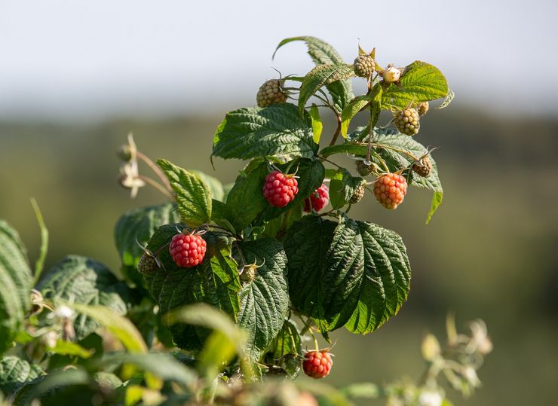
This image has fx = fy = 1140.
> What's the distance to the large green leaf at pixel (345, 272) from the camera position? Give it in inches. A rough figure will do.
24
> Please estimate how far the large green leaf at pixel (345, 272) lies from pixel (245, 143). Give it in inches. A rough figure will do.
3
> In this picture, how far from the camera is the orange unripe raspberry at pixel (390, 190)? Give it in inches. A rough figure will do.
24
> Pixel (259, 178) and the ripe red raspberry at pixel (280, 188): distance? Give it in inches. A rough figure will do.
1
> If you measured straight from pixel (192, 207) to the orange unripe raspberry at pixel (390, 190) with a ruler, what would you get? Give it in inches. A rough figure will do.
4
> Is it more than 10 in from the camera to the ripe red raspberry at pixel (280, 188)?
yes
